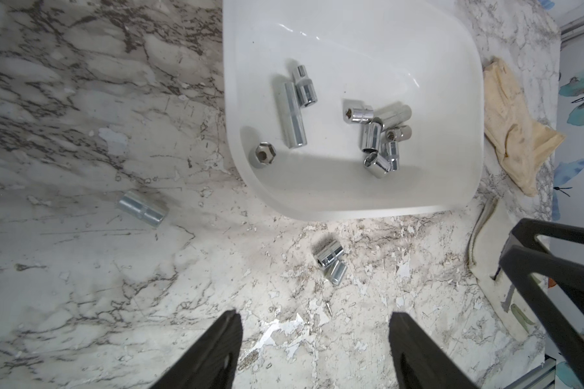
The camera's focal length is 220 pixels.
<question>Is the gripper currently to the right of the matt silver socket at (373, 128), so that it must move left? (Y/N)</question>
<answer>N</answer>
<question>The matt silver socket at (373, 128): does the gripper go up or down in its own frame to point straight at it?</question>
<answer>up</answer>
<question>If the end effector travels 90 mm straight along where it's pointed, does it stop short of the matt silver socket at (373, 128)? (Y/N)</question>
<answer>Y</answer>
